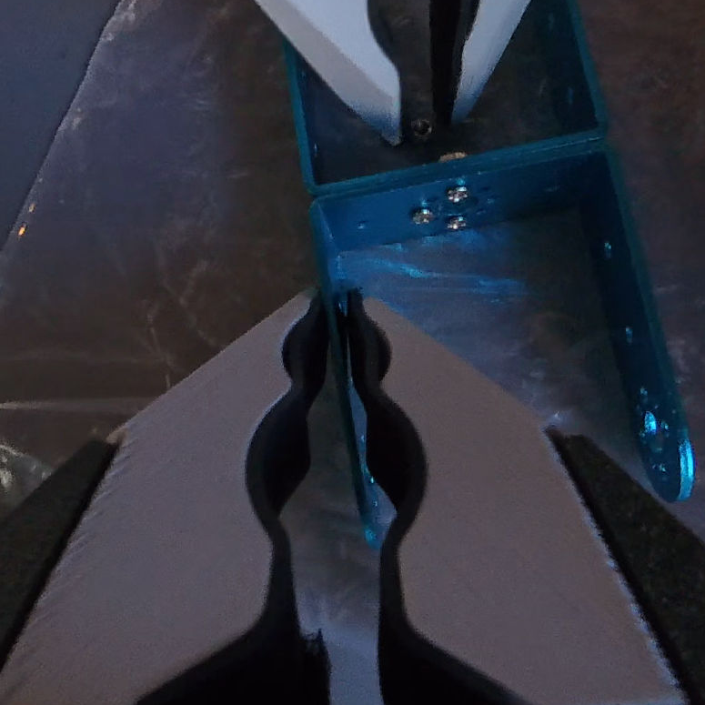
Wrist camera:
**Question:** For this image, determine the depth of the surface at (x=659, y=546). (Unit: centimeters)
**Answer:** ~8.0 centimetres

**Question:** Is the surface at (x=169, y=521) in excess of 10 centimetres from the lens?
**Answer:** No

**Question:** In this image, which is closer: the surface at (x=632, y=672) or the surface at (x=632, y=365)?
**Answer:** The surface at (x=632, y=672)

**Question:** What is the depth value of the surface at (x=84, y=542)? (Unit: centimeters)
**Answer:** ~7.9 centimetres

